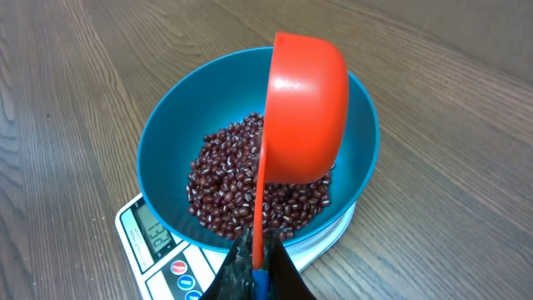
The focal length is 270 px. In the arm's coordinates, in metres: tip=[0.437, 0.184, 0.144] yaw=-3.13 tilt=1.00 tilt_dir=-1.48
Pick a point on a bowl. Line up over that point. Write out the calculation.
Bowl: pixel (166, 132)
Where the gripper would land: (286, 289)
Offset right in the picture ≈ -0.089 m
Offset up in the picture ≈ 0.107 m
Picture right, in the arm's axes = (cos(yaw), sin(yaw)) = (cos(-3.13), sin(-3.13)) = (-1.000, -0.012)
Picture up, in the arm's axes = (-sin(yaw), cos(yaw)) = (0.012, -1.000)
Move = offset right · picture right + offset up · picture up = -0.089 · (-1.000, -0.012) + 0.107 · (0.012, -1.000) = (0.090, -0.106) m
New position = tip + move = (0.437, 0.184) + (0.090, -0.106) = (0.527, 0.078) m
Length of the move = √(0.090² + (-0.106)²) = 0.139 m
Lined up before the move (within 0.02 m)? 0.139 ≥ 0.02, so no
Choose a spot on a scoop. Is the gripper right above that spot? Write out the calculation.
Scoop: pixel (304, 108)
Where the gripper would land: (286, 289)
Offset right in the picture ≈ 0.018 m
Offset up in the picture ≈ 0.044 m
Picture right, in the arm's axes = (cos(yaw), sin(yaw)) = (cos(-3.13), sin(-3.13)) = (-1.000, -0.012)
Picture up, in the arm's axes = (-sin(yaw), cos(yaw)) = (0.012, -1.000)
Move = offset right · picture right + offset up · picture up = 0.018 · (-1.000, -0.012) + 0.044 · (0.012, -1.000) = (-0.017, -0.044) m
New position = tip + move = (0.437, 0.184) + (-0.017, -0.044) = (0.420, 0.140) m
Length of the move = √((-0.017)² + (-0.044)²) = 0.047 m
Lined up (within 0.02 m)? 0.047 ≥ 0.02, so no
